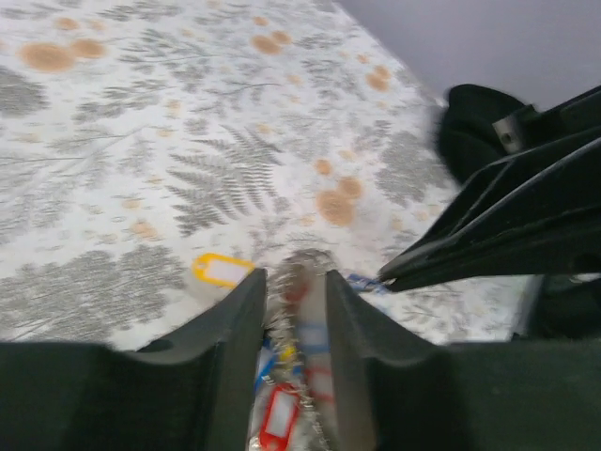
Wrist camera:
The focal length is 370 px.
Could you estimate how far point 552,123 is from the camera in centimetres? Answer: 16.1 cm
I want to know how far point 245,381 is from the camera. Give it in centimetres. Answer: 10.7 cm
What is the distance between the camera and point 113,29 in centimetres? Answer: 39.3 cm
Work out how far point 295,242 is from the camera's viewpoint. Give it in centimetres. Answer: 34.9 cm
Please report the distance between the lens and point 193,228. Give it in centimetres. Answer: 31.2 cm
